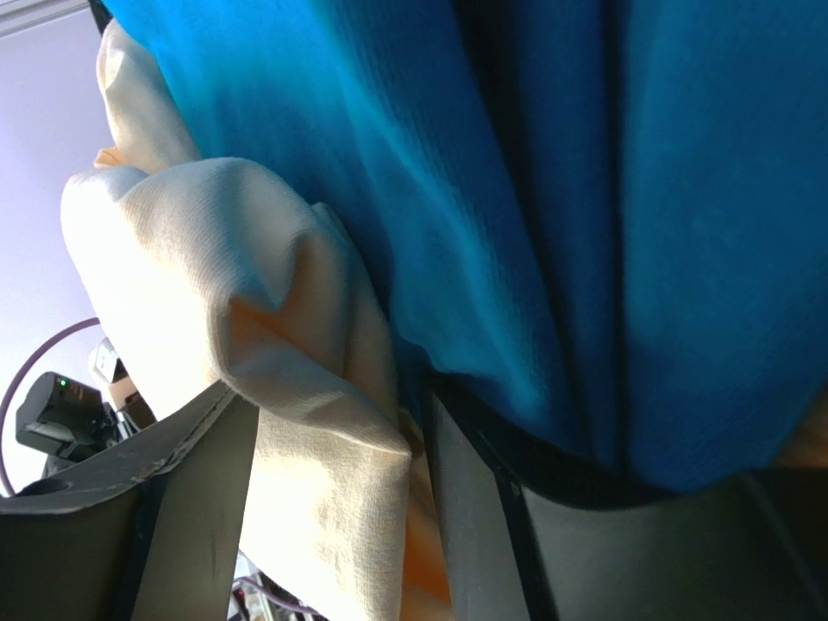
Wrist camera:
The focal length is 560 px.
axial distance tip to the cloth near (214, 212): 1.6 cm
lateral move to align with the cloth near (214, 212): 2.8 cm to the left
